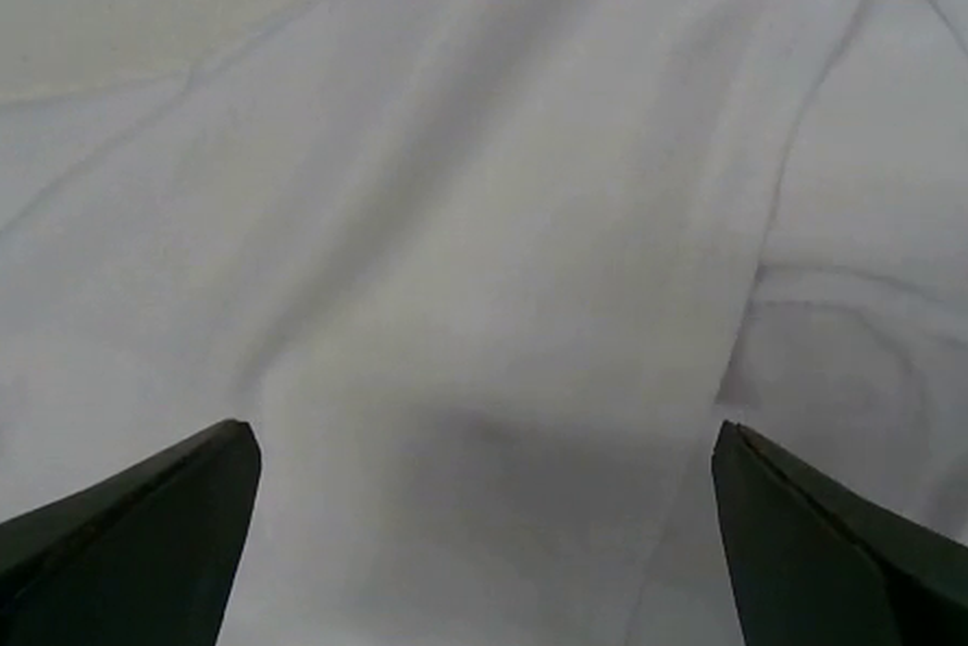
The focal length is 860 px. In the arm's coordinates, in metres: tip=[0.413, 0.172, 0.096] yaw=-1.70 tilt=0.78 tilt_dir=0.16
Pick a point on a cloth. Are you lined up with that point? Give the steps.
Cloth: pixel (516, 209)
Where the gripper would land if lowered vertically: (578, 368)
Offset right in the picture ~ -0.017 m
Offset up in the picture ~ 0.041 m
Picture right, in the arm's axes = (cos(yaw), sin(yaw)) = (cos(-1.70), sin(-1.70)) = (-0.129, -0.992)
Picture up, in the arm's axes = (-sin(yaw), cos(yaw)) = (0.992, -0.129)
Move = offset right * picture right + offset up * picture up = -0.017 * (-0.129, -0.992) + 0.041 * (0.992, -0.129) = (0.043, 0.012) m
New position = tip + move = (0.413, 0.172) + (0.043, 0.012) = (0.456, 0.184) m
Distance to move = sqrt(0.043**2 + 0.012**2) = 0.045 m
Lined up (within 0.02 m)? 0.045 >= 0.02, so no
